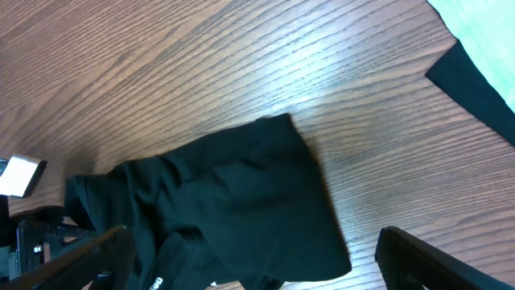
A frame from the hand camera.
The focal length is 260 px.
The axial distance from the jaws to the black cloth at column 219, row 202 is 13.5 cm.
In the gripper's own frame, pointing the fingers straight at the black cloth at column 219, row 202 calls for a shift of 3.6 cm left and 8.6 cm down.
